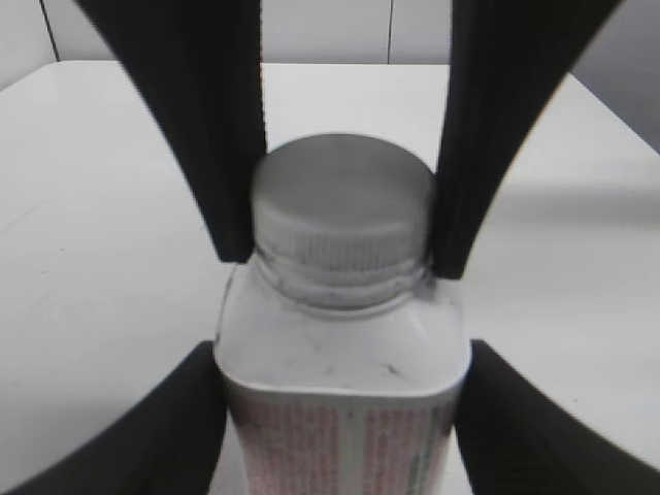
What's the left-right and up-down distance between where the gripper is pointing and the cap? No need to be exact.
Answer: 0 mm right; 46 mm up.
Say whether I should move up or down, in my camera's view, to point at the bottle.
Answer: Up.
